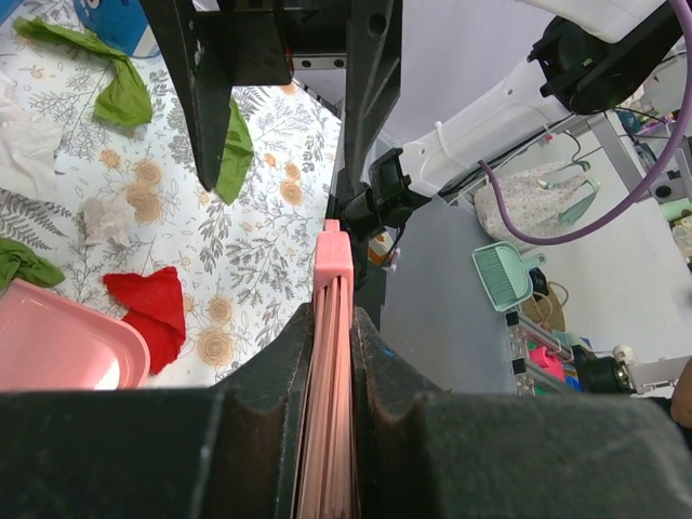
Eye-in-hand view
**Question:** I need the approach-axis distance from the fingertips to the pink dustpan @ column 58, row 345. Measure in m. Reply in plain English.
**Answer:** Ignoring sideways offset, the pink dustpan @ column 58, row 345 is ahead of the fingertips along the gripper's pointing direction by 0.087 meters.

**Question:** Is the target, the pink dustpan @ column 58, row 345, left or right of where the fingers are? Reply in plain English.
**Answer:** Horizontally, the pink dustpan @ column 58, row 345 is offset from the gripper to the left.

